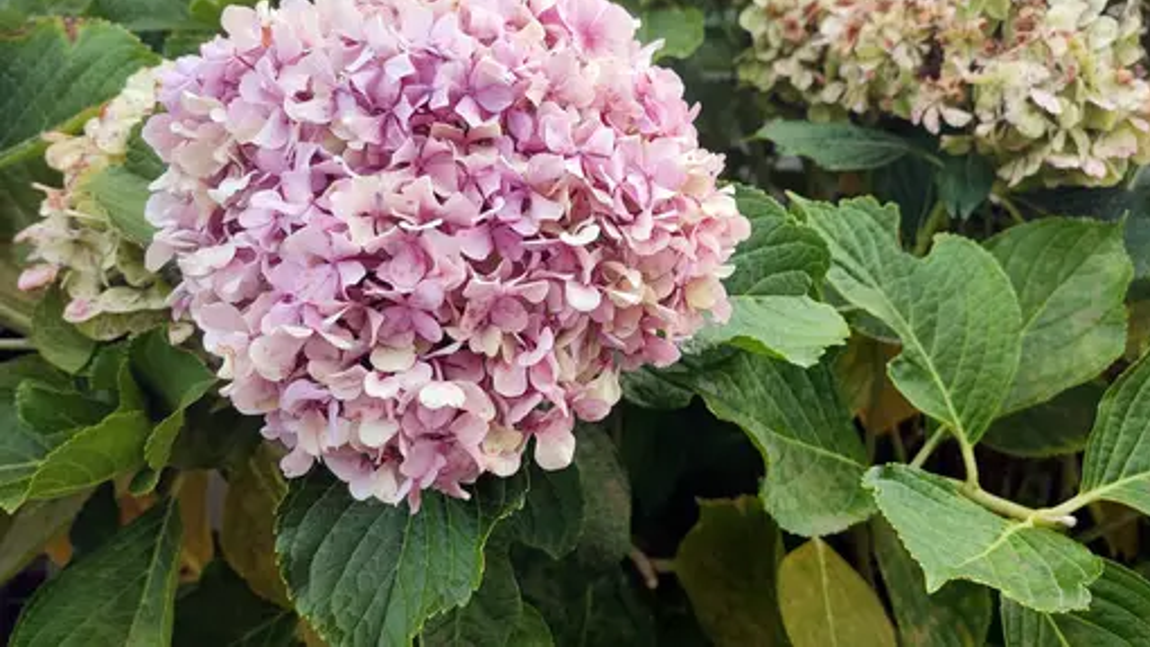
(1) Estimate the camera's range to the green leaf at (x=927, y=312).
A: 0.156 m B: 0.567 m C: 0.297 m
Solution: B
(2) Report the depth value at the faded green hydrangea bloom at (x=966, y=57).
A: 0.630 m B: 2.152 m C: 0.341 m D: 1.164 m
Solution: A
